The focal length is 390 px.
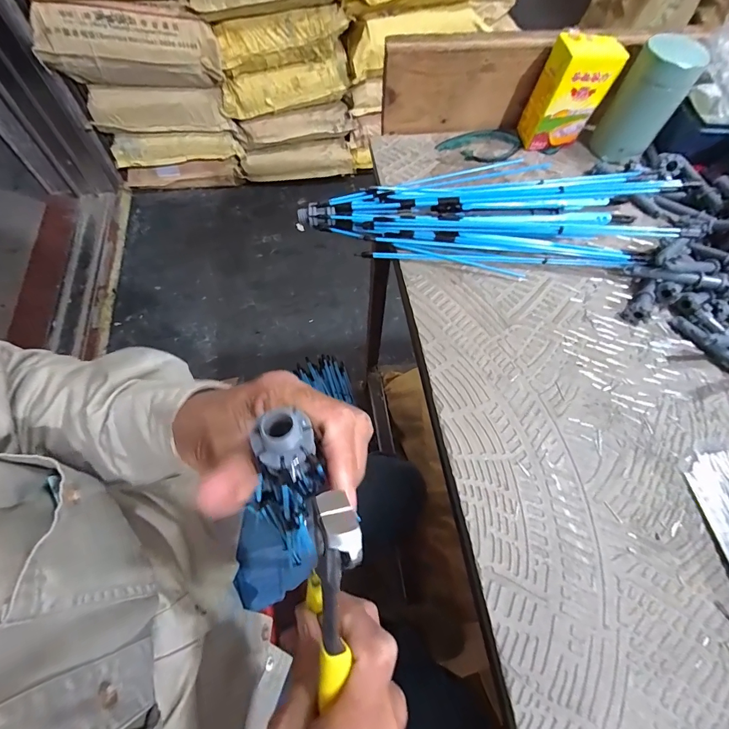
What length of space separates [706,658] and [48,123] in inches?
70.78

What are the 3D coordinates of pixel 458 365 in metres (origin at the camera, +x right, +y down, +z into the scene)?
(0.085, 0.001, 0.349)

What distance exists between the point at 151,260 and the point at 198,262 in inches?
6.34

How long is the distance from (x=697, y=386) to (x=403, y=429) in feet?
2.14

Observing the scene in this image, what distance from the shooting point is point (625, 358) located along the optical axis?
35.9 centimetres

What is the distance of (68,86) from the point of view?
1122 millimetres

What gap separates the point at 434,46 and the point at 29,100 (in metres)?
1.37

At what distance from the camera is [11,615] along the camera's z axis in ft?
0.56

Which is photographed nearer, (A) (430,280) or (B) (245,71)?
(A) (430,280)

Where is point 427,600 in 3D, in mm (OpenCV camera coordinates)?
(132, 493, 809)

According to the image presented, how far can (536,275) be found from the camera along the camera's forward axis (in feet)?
1.30

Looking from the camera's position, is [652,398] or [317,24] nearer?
[652,398]

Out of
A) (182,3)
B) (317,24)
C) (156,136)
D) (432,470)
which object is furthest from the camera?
(156,136)

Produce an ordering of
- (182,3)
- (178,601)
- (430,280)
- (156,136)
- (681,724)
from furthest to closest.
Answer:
1. (156,136)
2. (182,3)
3. (430,280)
4. (178,601)
5. (681,724)

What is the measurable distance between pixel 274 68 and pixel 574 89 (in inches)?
43.51

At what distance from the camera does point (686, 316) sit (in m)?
0.37

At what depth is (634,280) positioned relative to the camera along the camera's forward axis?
0.40m

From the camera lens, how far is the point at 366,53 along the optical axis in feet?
3.80

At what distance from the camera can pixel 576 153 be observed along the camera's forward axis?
1.637 ft

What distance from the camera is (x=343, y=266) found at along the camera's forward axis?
130.6 cm

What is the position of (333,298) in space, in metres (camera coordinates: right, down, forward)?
(-0.101, -0.219, 1.277)

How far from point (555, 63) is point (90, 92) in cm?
131.6
